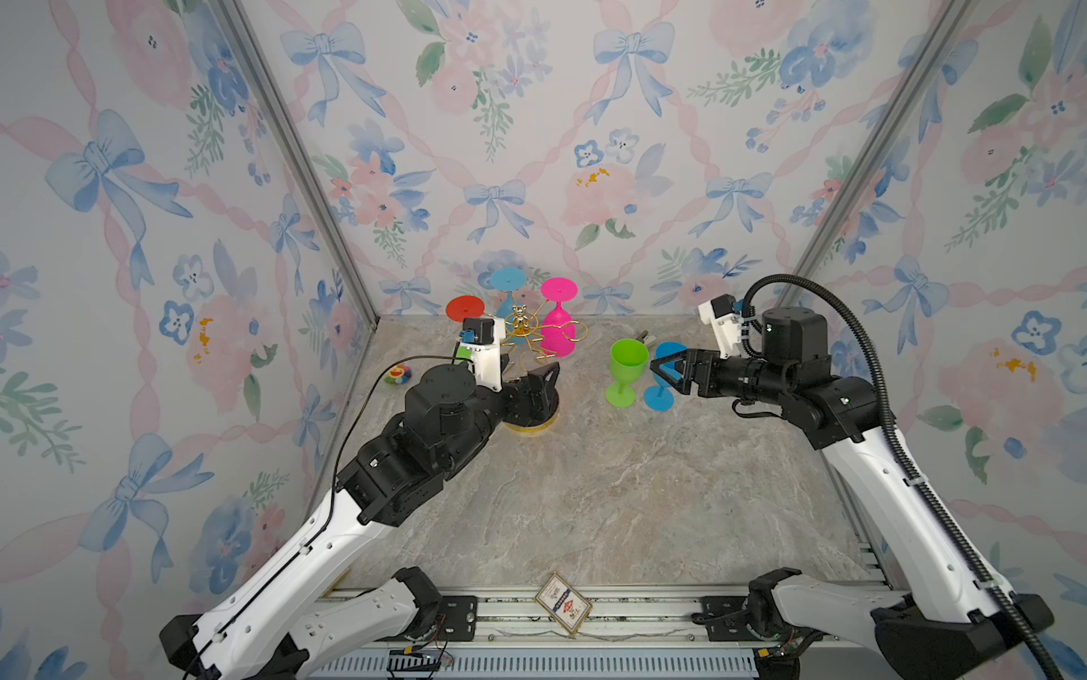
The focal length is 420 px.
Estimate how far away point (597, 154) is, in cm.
91.6
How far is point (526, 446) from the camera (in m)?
0.977
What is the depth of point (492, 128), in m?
0.875
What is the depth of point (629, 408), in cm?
104.4
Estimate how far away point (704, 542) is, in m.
0.847
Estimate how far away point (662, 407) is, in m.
1.047
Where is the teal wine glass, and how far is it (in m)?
(508, 280), 0.881 m
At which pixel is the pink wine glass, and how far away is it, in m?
(558, 326), 0.809 m
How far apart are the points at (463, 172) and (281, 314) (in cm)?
48.5
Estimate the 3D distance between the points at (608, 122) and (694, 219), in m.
0.322
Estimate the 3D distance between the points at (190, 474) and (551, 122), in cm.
88.0
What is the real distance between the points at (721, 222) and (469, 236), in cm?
62.5
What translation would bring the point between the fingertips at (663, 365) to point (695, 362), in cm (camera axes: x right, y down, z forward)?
1.9, -0.5, -9.5
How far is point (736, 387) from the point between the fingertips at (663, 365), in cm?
13.1
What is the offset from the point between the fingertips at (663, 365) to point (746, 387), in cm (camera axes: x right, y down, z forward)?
7.9, 2.9, -11.7
